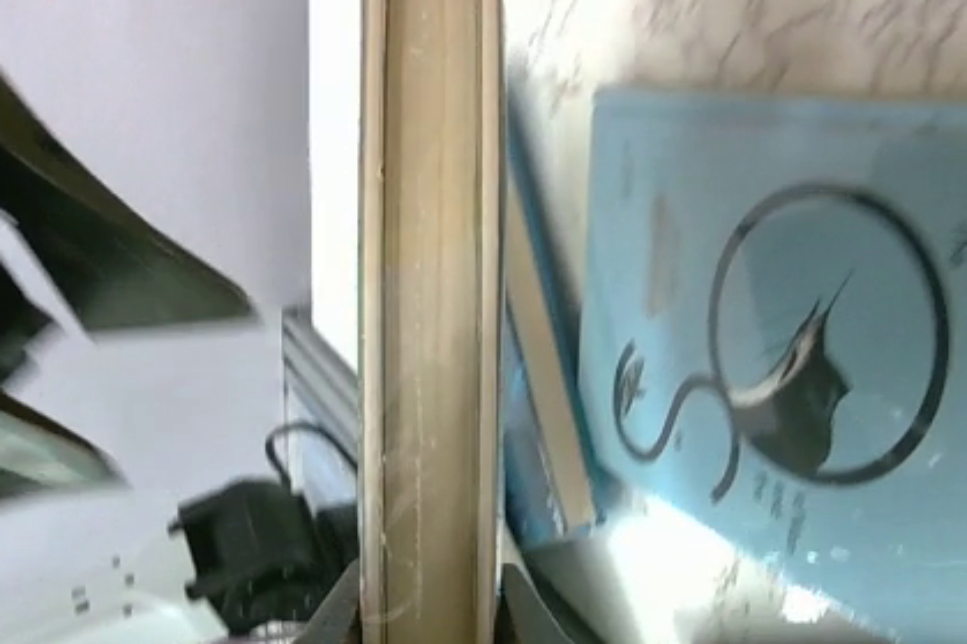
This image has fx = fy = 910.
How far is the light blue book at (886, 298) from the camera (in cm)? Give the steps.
True size ≈ 14.7 cm
Edge pixels: (873, 627), (894, 103)
Apparent size = √((894 − 873)² + (627 − 103)²) = 524 px
Distance from the camera = focal length × true size ÷ apparent size = 910 × 14.7 ÷ 524 = 25.5 cm
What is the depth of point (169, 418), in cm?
82.9
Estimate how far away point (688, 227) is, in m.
0.312
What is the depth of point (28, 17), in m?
0.637
